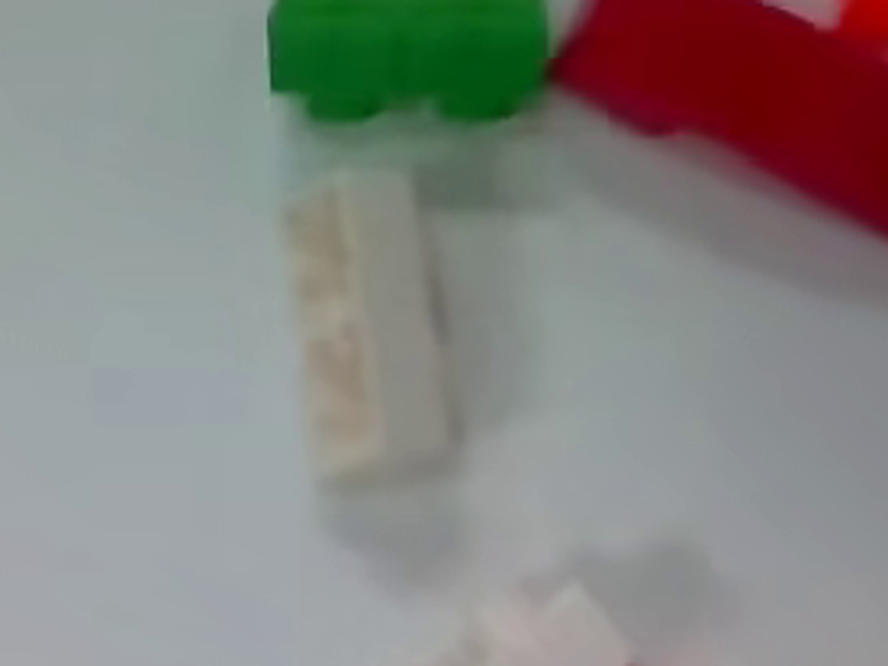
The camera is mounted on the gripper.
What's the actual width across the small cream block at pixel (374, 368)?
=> 16 millimeters
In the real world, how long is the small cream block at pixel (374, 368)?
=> 33 millimeters
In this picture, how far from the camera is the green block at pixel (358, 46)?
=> 216 millimeters
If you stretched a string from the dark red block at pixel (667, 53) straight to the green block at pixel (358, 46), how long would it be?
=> 34 millimeters
